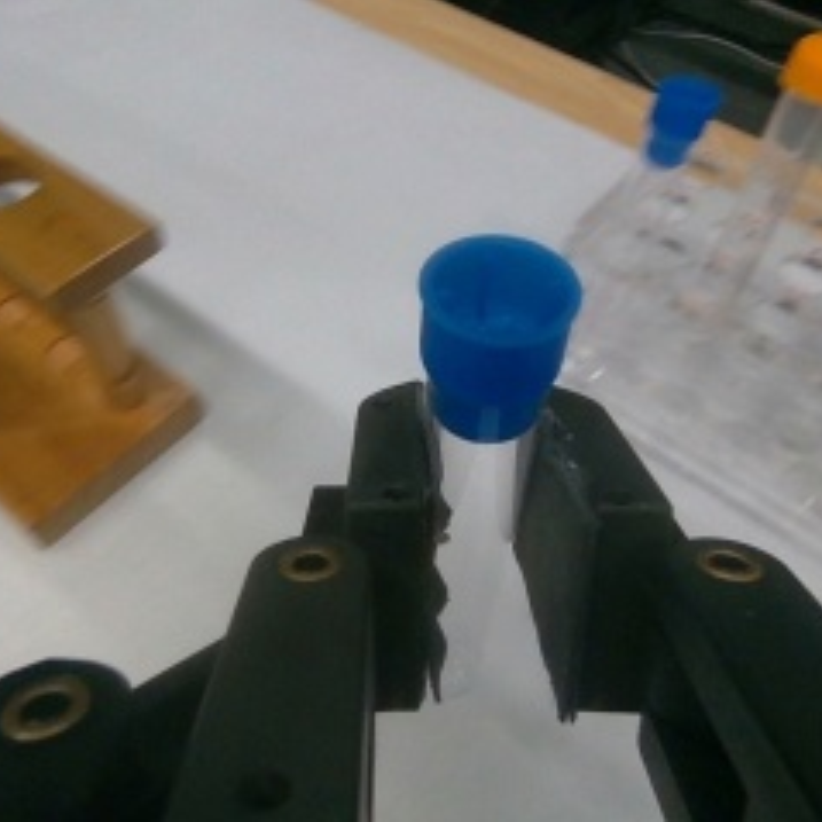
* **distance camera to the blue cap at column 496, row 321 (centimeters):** 6.9
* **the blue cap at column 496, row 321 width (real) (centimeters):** 1.3
